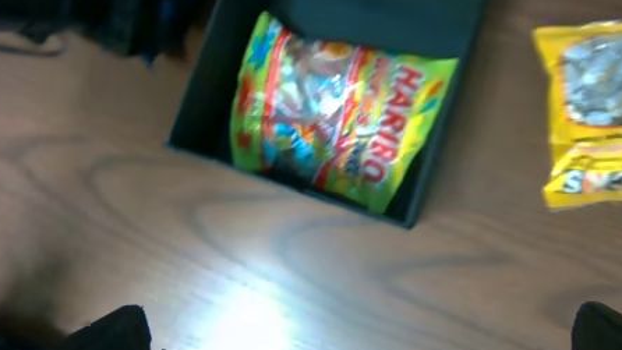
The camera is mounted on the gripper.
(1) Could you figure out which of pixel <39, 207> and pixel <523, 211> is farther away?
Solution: pixel <39, 207>
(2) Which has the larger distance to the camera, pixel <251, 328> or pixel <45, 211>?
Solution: pixel <45, 211>
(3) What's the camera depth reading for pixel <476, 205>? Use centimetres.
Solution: 37
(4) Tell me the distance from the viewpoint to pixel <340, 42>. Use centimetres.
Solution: 40
